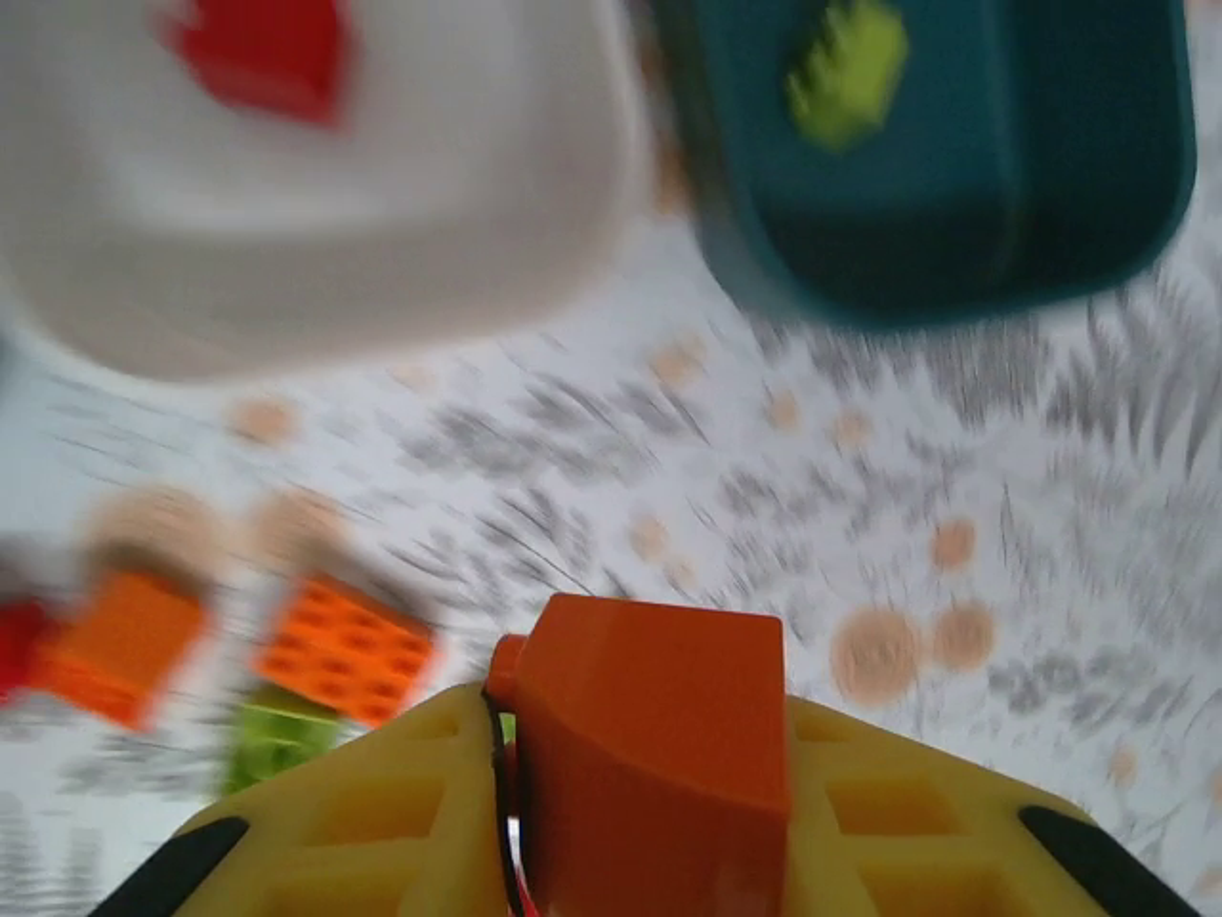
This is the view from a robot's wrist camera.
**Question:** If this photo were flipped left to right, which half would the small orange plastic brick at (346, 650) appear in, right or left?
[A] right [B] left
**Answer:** A

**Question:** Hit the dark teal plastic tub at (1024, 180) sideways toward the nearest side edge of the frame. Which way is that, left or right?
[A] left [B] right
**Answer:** B

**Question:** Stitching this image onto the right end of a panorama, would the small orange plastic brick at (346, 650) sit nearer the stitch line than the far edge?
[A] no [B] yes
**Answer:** B

